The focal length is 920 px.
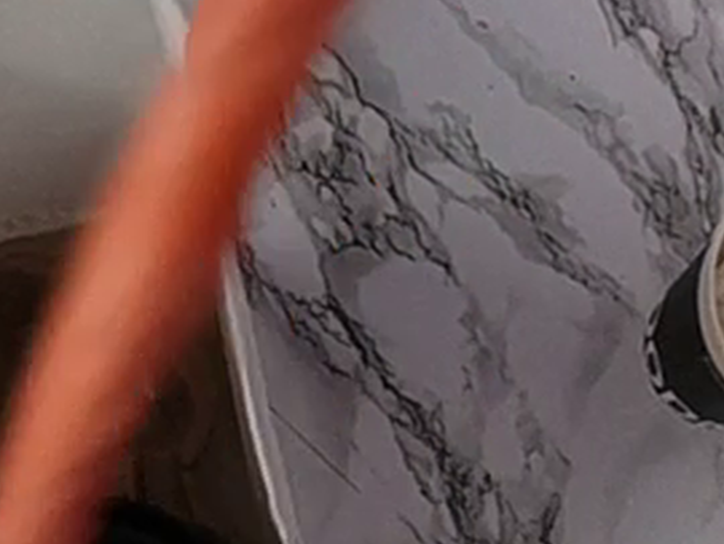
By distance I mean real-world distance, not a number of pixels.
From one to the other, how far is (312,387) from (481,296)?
0.081m

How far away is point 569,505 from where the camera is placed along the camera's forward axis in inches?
14.66

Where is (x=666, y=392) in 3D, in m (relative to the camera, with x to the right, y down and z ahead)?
(0.123, 0.050, 0.361)

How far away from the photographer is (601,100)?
422 mm

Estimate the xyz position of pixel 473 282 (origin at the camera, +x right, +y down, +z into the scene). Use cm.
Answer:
(4.8, 0.5, 39.6)

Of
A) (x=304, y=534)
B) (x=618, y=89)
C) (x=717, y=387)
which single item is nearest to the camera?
(x=717, y=387)

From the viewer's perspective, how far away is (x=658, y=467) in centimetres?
37.8

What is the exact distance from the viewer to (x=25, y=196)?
30.3cm

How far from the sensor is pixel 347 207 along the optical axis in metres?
0.402

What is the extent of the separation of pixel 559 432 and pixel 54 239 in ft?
0.719

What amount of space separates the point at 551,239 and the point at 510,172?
3.5 cm

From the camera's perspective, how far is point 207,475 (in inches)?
13.29

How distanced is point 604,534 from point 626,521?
0.011 m

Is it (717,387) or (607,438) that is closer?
(717,387)

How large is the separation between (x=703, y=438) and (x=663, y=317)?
2.75 inches

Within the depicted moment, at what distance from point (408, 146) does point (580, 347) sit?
11.7 centimetres

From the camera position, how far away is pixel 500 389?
1.259 ft

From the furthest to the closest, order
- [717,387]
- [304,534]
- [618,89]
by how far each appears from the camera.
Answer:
[618,89] > [304,534] > [717,387]

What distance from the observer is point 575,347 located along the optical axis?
39.0 centimetres

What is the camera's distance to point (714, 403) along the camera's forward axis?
323mm

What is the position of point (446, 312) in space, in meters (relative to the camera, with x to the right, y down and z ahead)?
(0.036, 0.017, 0.391)

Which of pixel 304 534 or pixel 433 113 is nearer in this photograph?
pixel 304 534
